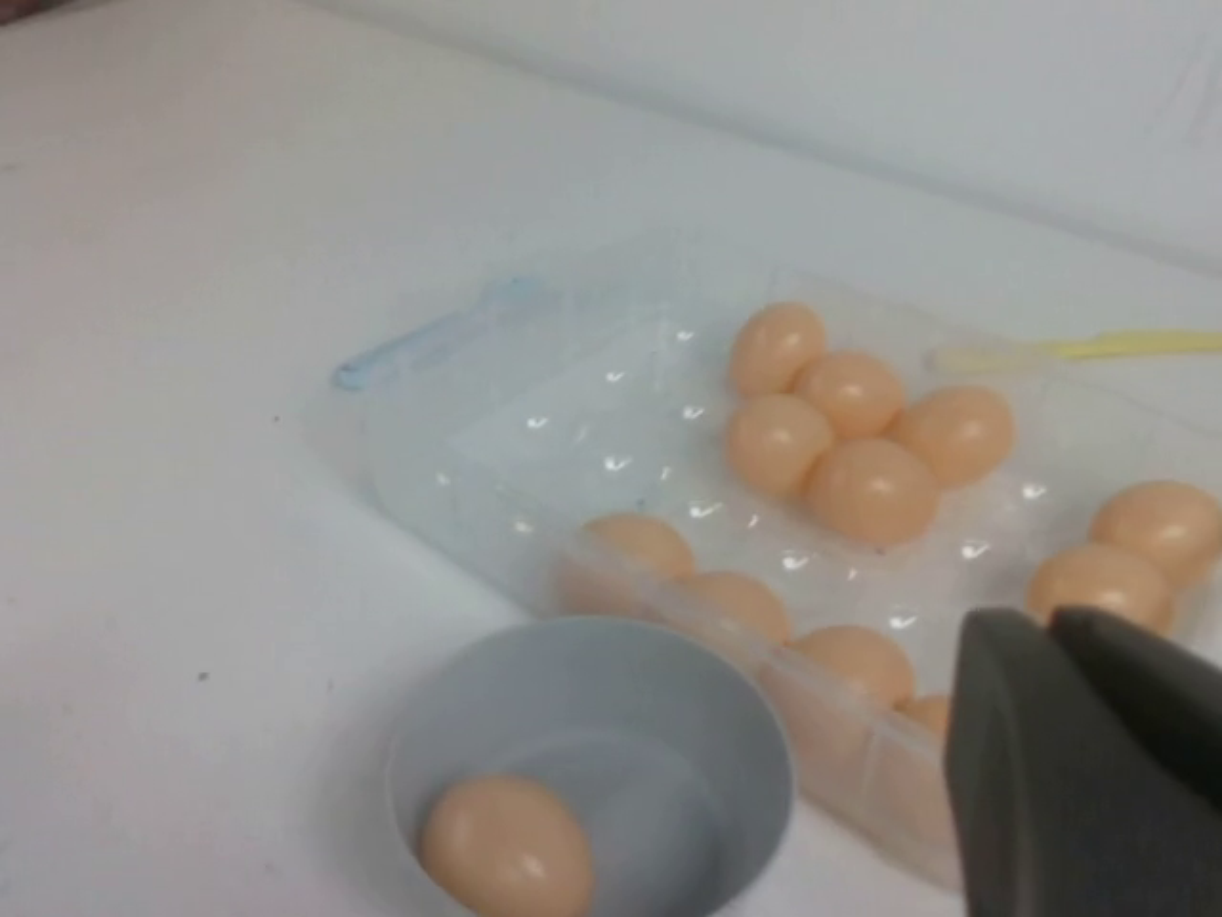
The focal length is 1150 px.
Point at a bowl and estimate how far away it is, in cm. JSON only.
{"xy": [573, 650], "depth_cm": 39.4}
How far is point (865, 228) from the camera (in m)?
0.708
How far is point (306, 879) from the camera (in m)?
0.361
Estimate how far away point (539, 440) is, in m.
0.533
